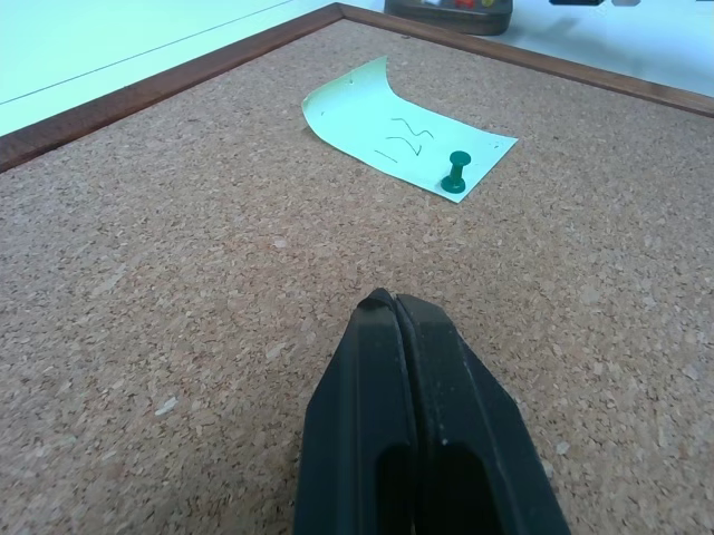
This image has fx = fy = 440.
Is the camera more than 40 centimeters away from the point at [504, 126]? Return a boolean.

false

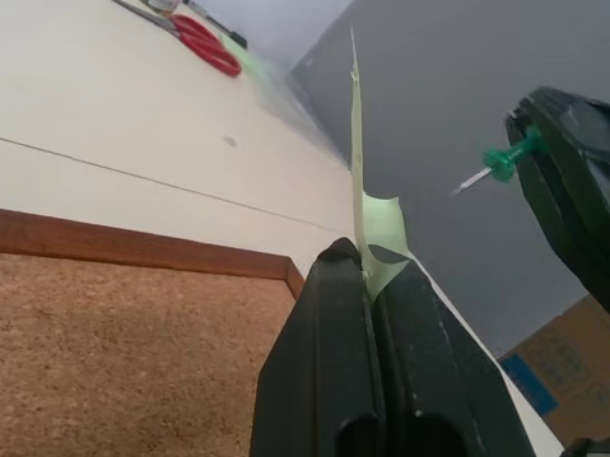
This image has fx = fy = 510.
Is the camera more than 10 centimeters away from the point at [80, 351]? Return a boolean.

true

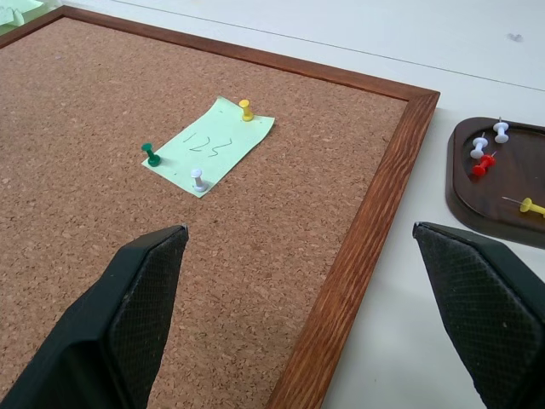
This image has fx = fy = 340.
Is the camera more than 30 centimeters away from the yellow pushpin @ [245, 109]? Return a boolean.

false

